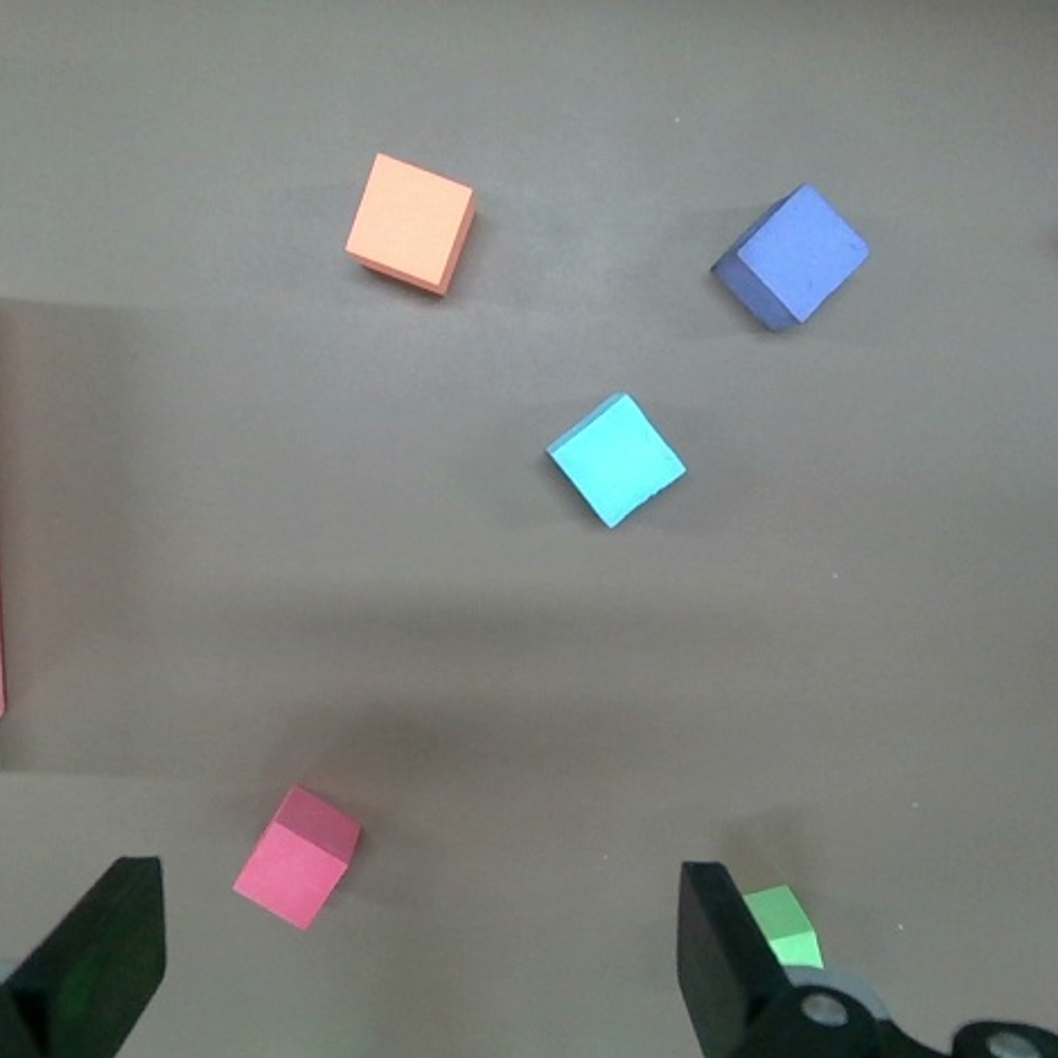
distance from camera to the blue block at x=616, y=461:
21.2 inches.
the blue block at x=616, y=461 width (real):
2.4 inches.
